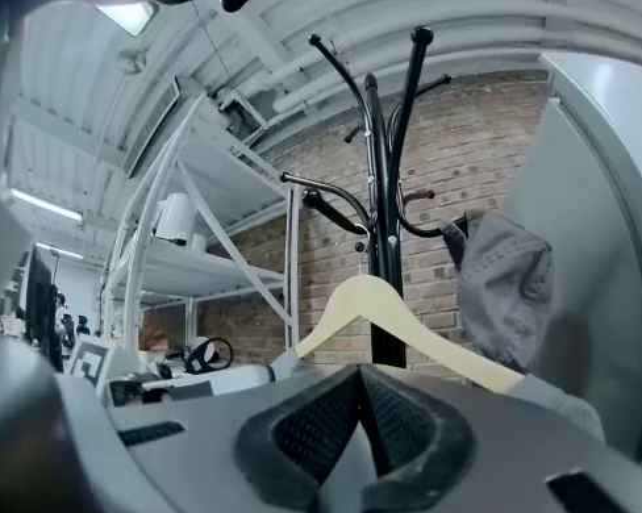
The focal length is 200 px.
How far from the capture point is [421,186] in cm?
76.5

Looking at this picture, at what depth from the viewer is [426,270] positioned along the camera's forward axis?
2.209 ft

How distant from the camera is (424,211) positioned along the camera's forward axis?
732 millimetres

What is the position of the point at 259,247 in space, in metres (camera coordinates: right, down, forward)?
(-0.368, -0.053, 1.204)

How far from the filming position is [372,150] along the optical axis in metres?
0.306

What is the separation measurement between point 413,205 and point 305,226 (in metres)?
0.551

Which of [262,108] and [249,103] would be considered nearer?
[249,103]

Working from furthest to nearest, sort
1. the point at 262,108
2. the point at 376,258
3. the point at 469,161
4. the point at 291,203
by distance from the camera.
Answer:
the point at 262,108
the point at 291,203
the point at 469,161
the point at 376,258

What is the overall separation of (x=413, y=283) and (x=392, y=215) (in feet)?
1.705

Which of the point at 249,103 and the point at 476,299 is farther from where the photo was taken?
the point at 249,103

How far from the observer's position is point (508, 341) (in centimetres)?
12.7

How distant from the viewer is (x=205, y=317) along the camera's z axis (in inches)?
54.92

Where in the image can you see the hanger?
(370, 311)

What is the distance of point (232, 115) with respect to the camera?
1306 millimetres

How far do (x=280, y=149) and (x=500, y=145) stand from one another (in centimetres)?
136.8

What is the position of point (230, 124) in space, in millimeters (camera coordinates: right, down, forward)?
(-692, -971, 1318)

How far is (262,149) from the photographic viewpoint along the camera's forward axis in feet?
5.053

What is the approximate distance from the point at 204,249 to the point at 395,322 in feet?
3.823
